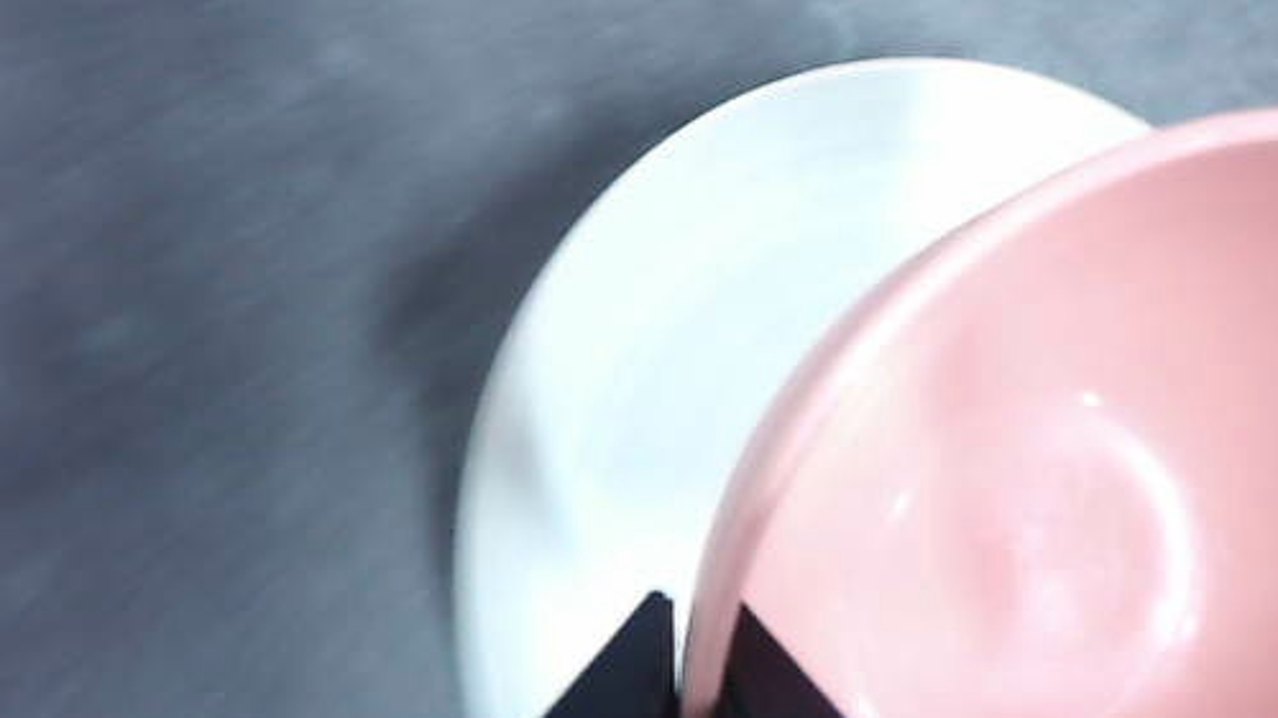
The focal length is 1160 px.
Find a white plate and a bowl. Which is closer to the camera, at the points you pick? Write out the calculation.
White plate: at (678, 305), depth ≈ 23.9 cm
Bowl: at (1115, 512), depth ≈ 15.7 cm
Compare the depths: 15.7 < 23.9
Closer to the camera: bowl
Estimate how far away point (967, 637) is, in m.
0.15
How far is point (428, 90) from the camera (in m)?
0.24
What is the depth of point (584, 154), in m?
0.25
